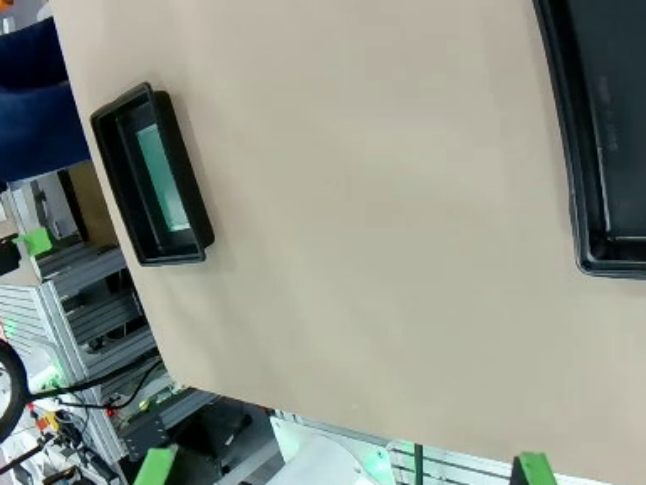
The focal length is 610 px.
nearer item, pixel (265, 10) vs pixel (34, 405)	pixel (265, 10)
pixel (427, 271) camera depth	455 mm
depth separation pixel (239, 252) to pixel (32, 361)	1073 mm
pixel (584, 192) camera depth	320 mm
estimated depth of pixel (589, 207)	324 mm
3D dist pixel (265, 10) to pixel (239, 252)	246 mm
